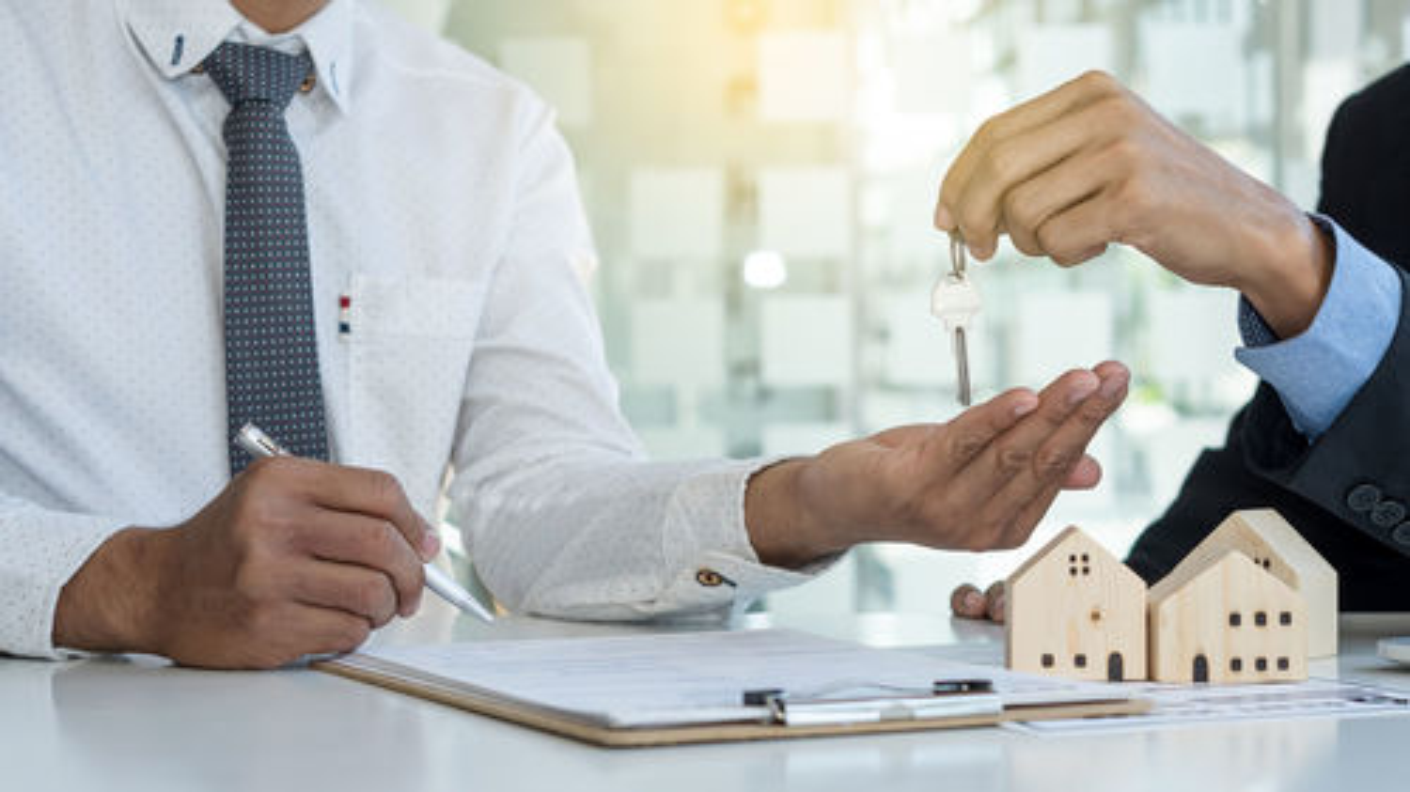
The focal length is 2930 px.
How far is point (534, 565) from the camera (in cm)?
144.6
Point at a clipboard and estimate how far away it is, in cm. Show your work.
Location: (765, 725)
Endpoints: (320, 669), (1149, 708)
Span in pixels = √((1149 − 320)² + (708 − 669)²) = 830 px
Actual span ≈ 27.3 cm
Distance = focal length × actual span / span in pixels = 2930 × 27.3 / 830 = 96.4 cm
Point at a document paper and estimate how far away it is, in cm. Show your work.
Location: (692, 675)
Endpoints: (342, 663), (1126, 697)
Span in pixels = √((1126 − 342)² + (697 − 663)²) = 785 px
Actual span ≈ 28.1 cm
Distance = focal length × actual span / span in pixels = 2930 × 28.1 / 785 = 104.9 cm
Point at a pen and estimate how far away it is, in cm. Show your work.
Location: (432, 573)
Endpoints: (241, 429), (492, 621)
Span in pixels = √((492 − 241)² + (621 − 429)²) = 316 px
Actual span ≈ 13.1 cm
Distance = focal length × actual span / span in pixels = 2930 × 13.1 / 316 = 121.5 cm
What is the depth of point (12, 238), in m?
1.457
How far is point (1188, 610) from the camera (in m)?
1.066
